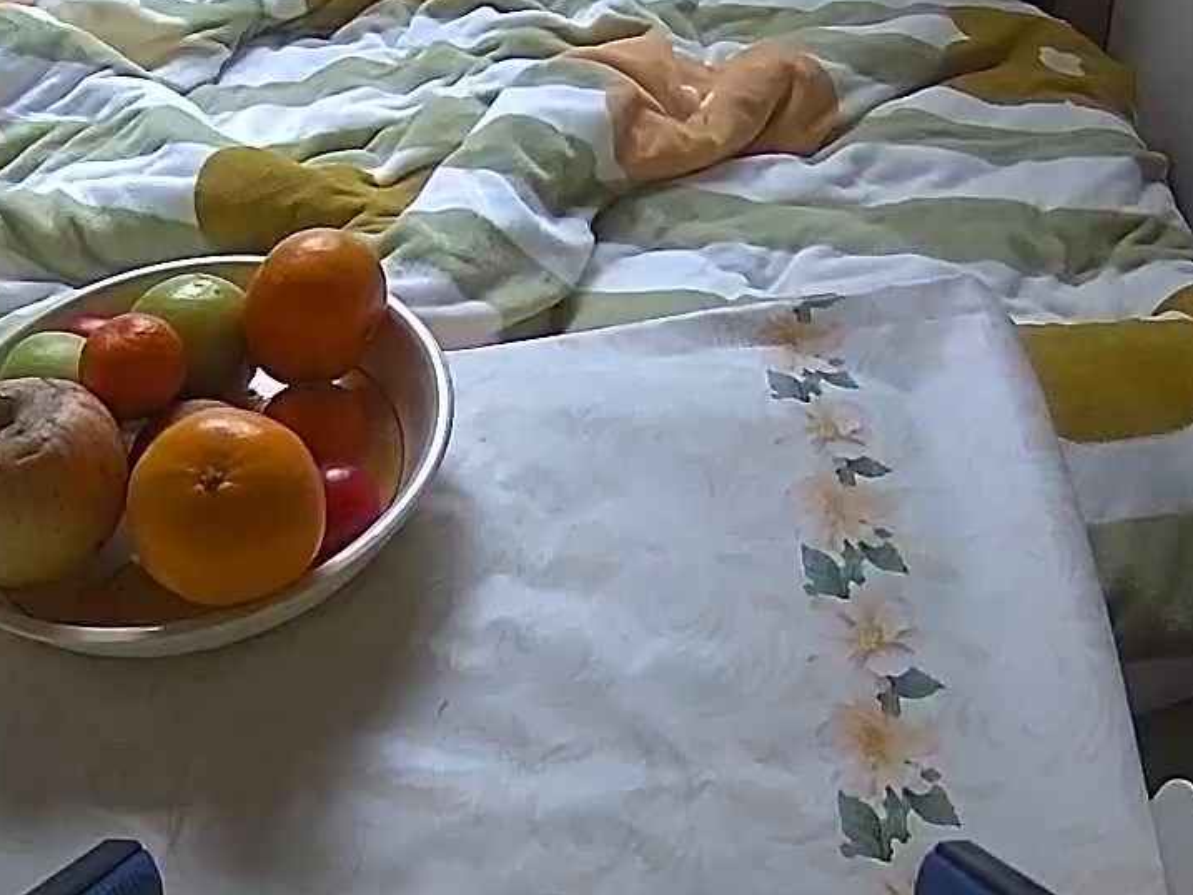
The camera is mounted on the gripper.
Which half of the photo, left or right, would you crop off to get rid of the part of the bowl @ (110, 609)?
left
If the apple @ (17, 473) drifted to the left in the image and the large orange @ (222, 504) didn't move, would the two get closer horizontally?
no
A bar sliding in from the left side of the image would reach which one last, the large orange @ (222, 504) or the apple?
the large orange
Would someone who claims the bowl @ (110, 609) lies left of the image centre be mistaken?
no
